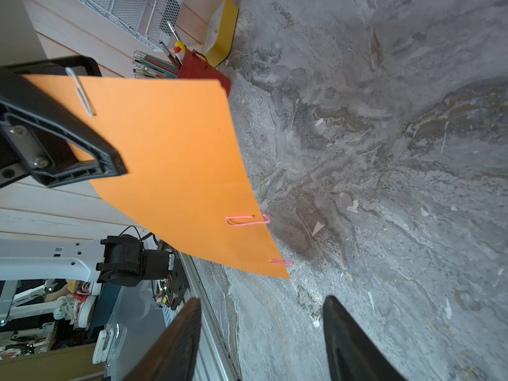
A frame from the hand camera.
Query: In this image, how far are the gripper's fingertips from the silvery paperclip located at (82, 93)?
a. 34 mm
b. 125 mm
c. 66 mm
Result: b
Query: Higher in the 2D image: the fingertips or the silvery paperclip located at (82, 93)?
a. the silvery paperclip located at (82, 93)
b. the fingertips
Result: a
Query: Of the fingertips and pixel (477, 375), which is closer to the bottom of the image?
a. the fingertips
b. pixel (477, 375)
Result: b
